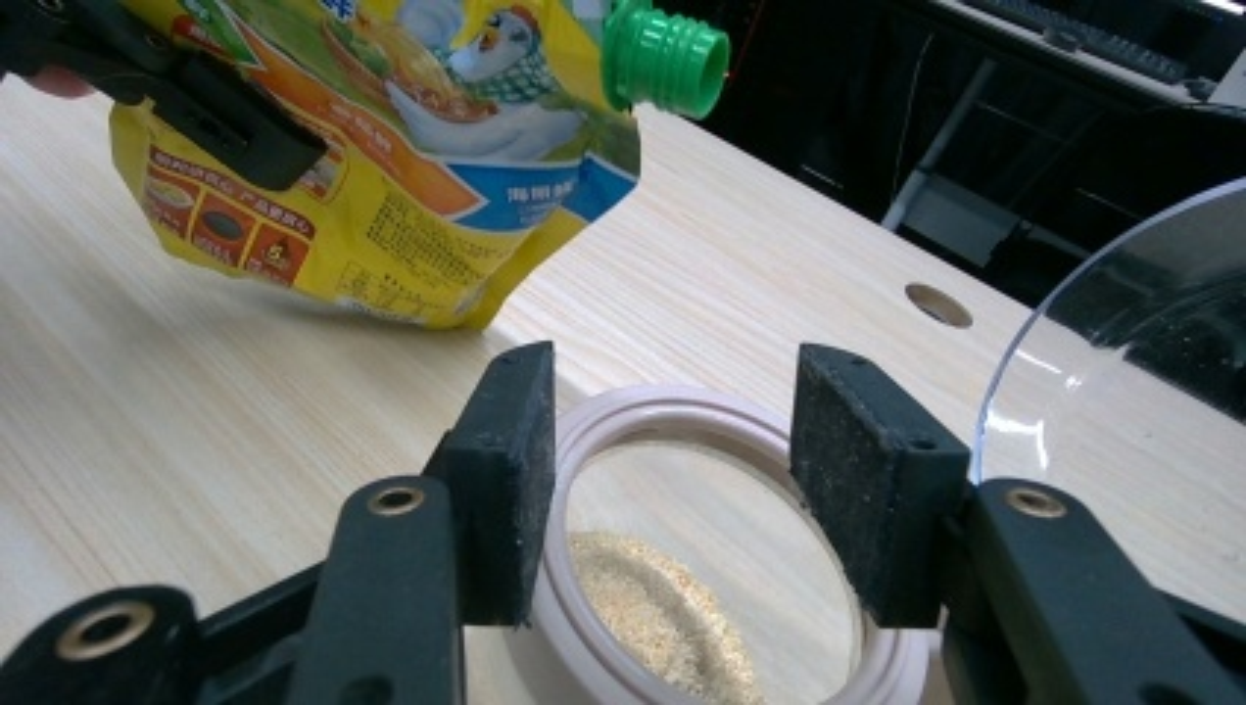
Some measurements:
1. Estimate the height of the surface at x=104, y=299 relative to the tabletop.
Measured up from the tabletop, the surface at x=104, y=299 is at 0 mm.
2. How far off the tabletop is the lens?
The lens's height over the tabletop is 182 mm.
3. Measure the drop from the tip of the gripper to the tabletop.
To bring its tips level with the tabletop, the hand must descend 112 mm.
